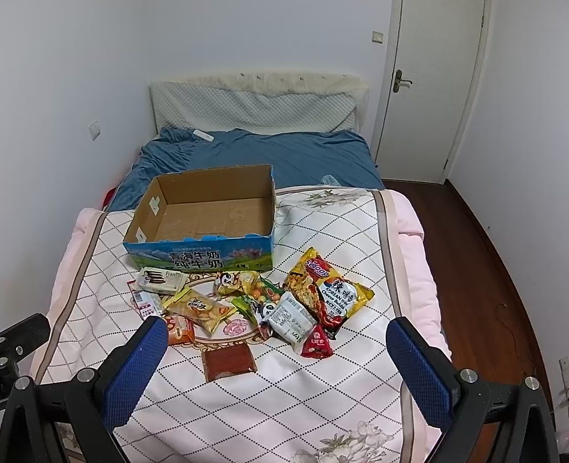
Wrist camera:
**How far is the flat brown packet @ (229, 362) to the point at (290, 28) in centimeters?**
roughly 176.7 cm

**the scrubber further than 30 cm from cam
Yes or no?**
not in view

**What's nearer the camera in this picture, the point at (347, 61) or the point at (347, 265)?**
the point at (347, 265)

